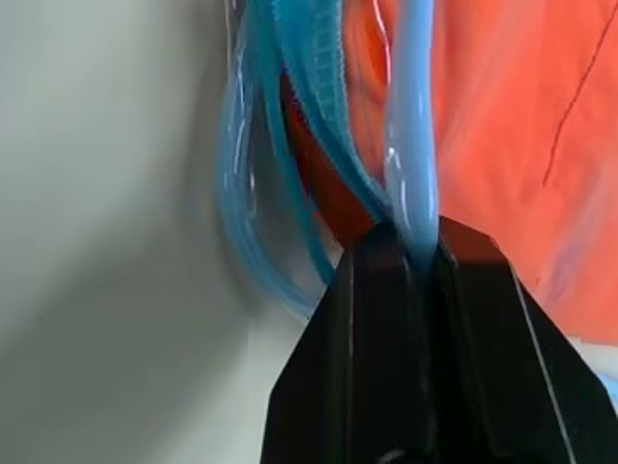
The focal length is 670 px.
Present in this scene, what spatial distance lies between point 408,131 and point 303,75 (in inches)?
0.70

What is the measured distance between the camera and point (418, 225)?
81 millimetres

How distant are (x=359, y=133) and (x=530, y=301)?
0.033 metres

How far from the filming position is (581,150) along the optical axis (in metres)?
0.136

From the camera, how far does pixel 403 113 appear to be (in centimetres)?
8.5

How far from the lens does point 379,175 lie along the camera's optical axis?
0.090 m

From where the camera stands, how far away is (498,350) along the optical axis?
65 mm

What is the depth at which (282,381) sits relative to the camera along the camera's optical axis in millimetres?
68

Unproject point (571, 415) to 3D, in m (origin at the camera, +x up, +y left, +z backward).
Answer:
(-0.017, -0.024, -0.061)

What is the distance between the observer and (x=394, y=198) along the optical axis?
0.272 feet

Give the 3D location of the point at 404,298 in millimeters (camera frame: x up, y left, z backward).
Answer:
(-7, -10, -71)

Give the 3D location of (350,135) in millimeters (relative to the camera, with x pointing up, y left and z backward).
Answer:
(13, -6, -91)

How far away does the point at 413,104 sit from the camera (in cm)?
8.6

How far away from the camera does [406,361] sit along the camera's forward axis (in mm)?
65

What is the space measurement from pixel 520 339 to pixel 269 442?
0.026 metres
